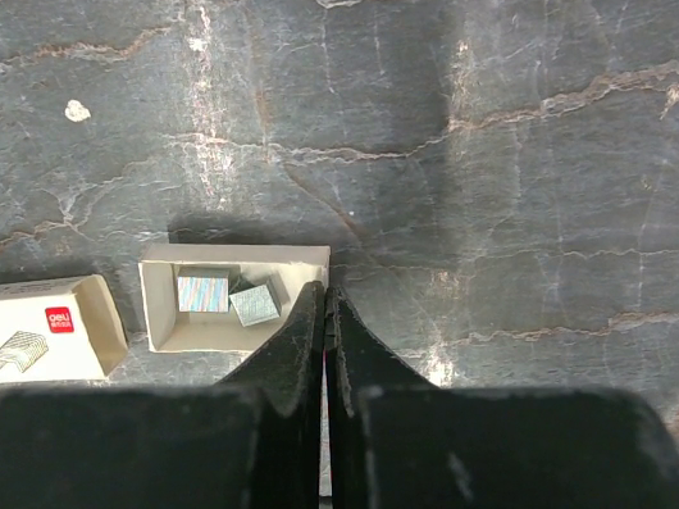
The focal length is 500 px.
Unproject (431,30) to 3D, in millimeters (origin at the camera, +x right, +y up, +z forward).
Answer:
(23, 55, 122)

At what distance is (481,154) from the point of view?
0.442 feet

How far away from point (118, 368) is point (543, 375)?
0.15 meters

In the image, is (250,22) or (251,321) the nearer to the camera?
(250,22)

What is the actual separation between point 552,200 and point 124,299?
136mm

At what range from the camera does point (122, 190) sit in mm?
148

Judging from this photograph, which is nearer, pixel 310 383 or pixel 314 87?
pixel 310 383

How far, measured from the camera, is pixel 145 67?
0.431ft

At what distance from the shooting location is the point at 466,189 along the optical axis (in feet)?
0.46

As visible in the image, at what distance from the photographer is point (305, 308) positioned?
0.12m

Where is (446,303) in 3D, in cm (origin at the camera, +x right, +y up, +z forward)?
(3.3, -1.5, 15.6)

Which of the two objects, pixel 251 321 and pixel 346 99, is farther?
pixel 251 321

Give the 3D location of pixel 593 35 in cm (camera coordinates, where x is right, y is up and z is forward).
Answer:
(6.1, 5.3, 11.9)

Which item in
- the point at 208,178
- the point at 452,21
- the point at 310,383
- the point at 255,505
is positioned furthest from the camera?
the point at 208,178

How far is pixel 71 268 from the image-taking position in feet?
0.53

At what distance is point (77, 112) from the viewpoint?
0.454 feet

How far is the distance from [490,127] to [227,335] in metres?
0.10

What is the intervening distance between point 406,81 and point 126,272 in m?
0.10

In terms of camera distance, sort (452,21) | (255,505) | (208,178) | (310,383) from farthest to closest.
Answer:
(208,178)
(452,21)
(310,383)
(255,505)

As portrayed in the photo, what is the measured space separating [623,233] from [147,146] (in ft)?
0.45

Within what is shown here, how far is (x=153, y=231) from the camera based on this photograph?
0.15m

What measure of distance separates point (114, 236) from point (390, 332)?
0.09 metres

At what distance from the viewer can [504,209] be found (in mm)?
141
